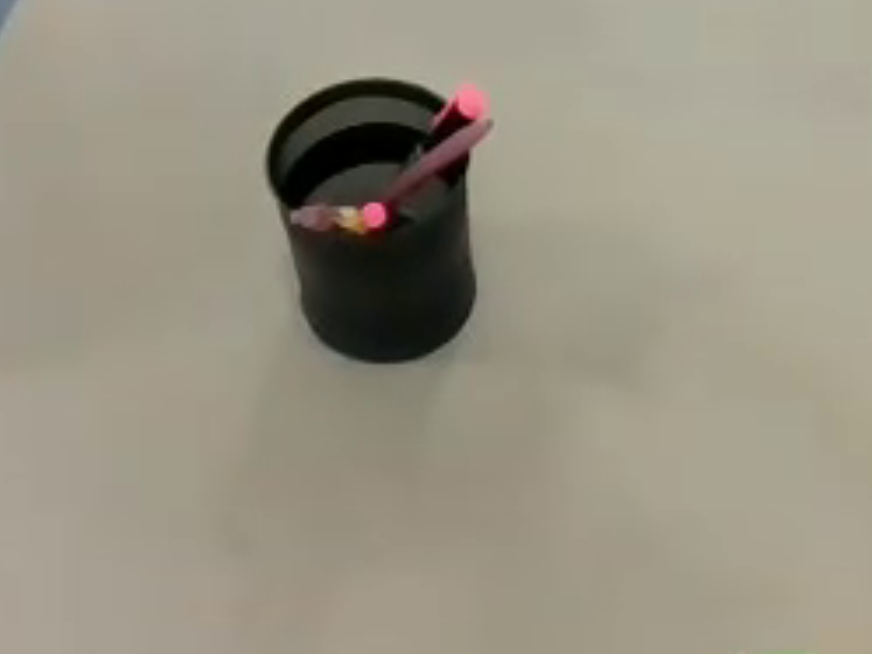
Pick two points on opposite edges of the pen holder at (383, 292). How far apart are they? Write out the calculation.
Real size: about 12.1 cm
Edges: (346, 86), (416, 353)
Apparent size = sqrt((416 - 346)^2 + (353 - 86)^2) = 276 px
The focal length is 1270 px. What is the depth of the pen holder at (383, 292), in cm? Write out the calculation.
Distance from the camera = focal length * real size / apparent size = 1270 * 12.1 / 276 = 55.7 cm
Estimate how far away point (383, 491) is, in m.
0.546
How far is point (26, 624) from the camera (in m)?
0.529
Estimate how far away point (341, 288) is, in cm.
52.8
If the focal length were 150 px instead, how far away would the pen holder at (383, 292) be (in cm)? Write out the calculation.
Distance from the camera = focal length * real size / apparent size = 150 * 12.1 / 276 = 6.6 cm
